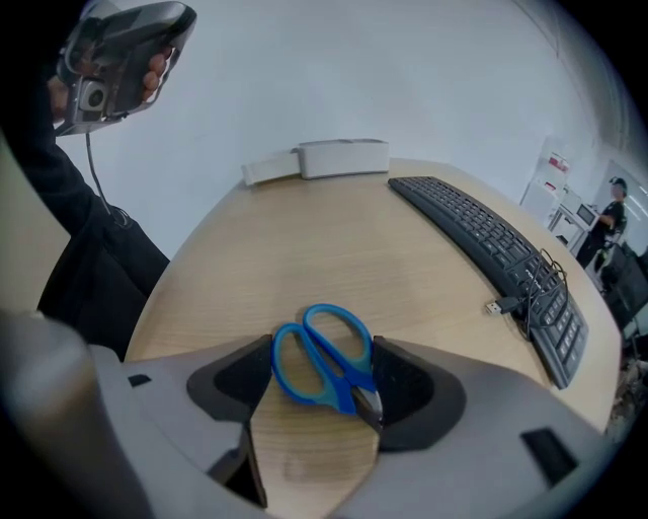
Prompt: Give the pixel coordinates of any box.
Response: (344, 156)

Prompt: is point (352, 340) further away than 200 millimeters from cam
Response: nope

